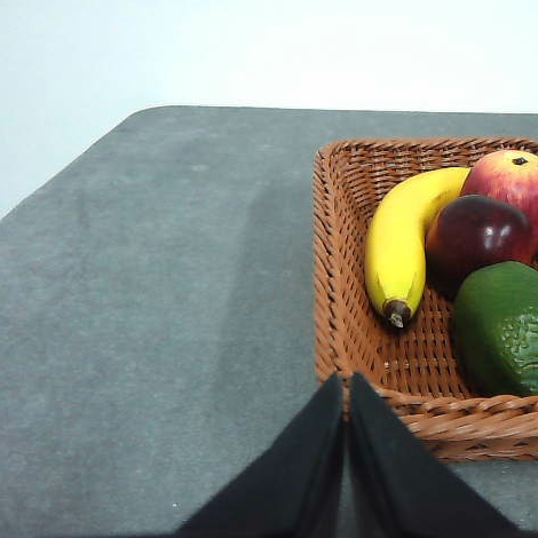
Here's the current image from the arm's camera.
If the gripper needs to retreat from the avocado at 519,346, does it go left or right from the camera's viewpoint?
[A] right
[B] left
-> [B]
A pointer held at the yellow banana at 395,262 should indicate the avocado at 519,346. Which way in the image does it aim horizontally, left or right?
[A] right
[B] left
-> [A]
